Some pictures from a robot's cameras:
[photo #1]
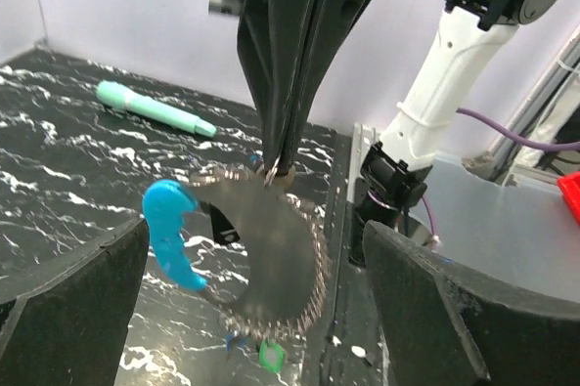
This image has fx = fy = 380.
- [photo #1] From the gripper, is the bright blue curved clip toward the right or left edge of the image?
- Left.
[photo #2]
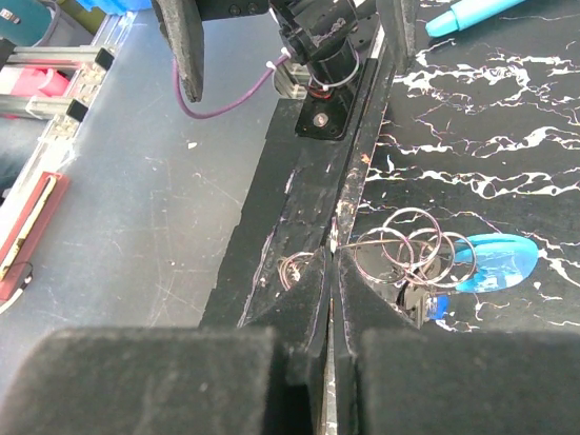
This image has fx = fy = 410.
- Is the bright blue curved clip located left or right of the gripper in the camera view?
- Right.
